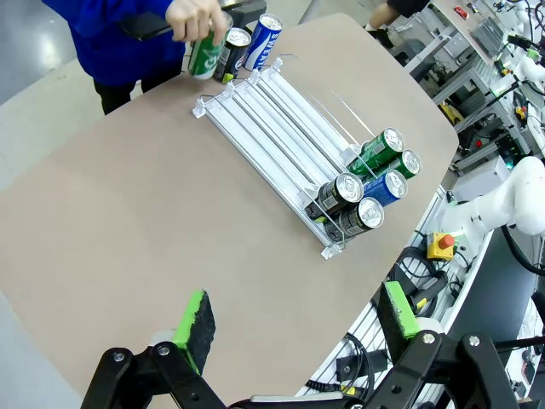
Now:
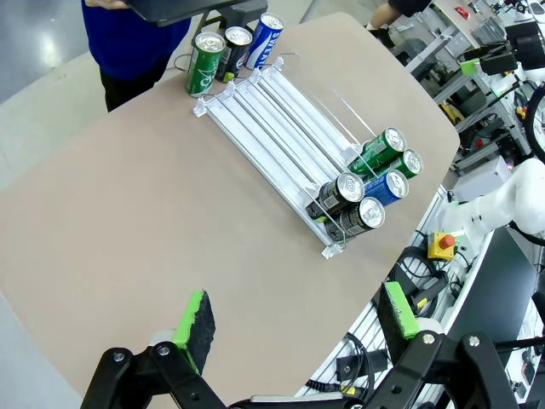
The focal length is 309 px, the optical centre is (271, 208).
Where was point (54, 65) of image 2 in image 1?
[53, 66]
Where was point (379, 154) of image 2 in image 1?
[378, 155]
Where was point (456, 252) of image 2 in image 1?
[456, 252]
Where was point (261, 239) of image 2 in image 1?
[260, 239]
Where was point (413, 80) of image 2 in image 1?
[412, 80]
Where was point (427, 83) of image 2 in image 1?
[425, 84]
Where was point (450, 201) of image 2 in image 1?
[449, 201]
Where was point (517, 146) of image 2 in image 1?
[516, 145]
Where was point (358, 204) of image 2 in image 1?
[357, 204]
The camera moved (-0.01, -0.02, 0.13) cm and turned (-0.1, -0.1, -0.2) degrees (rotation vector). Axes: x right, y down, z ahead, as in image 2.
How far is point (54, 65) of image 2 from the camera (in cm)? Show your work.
In image 1: (53, 66)
Lens distortion: too large to triangulate
Depth by eye ≈ 134.7 cm
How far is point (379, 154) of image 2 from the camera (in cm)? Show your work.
In image 1: (378, 155)
Lens distortion: small
Without the rotation = (378, 155) rotated by (0.1, 0.1, 0.2) degrees = (379, 155)
Shift in y = 155 - 154 = 1 px, too small to triangulate
Depth by eye ≈ 54.9 cm
